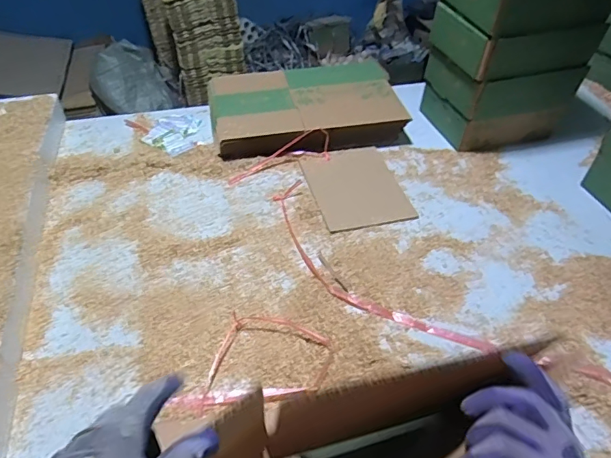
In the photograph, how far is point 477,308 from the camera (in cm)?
82.3

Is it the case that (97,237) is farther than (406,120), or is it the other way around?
(406,120)

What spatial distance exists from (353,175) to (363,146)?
11.3 cm

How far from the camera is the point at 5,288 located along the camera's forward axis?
0.714 meters

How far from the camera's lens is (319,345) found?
0.738 meters

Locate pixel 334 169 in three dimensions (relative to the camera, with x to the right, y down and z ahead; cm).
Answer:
(6.2, -13.3, 105.8)

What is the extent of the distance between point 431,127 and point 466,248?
0.417 metres

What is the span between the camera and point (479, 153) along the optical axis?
3.715 ft

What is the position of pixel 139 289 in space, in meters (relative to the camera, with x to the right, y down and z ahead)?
(-0.293, 0.106, 0.814)

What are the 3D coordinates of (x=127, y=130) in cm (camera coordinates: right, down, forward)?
(-44.0, -24.4, 114.0)

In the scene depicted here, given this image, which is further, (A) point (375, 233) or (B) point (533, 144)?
(B) point (533, 144)

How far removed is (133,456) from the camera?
0.270 metres

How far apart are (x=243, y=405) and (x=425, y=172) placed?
2.769 feet

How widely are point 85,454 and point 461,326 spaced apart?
0.655 metres

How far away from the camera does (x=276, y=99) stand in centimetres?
112.4

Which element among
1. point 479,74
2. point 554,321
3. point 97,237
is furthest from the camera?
point 479,74

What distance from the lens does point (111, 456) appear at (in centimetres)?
26.2

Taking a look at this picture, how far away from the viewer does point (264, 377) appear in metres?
0.701

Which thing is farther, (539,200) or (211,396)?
(539,200)

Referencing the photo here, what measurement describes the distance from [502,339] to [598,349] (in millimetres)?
145

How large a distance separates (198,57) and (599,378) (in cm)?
198.4

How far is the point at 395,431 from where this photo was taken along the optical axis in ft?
1.974

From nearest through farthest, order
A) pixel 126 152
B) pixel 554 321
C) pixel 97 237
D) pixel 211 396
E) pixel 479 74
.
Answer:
pixel 211 396, pixel 554 321, pixel 97 237, pixel 479 74, pixel 126 152
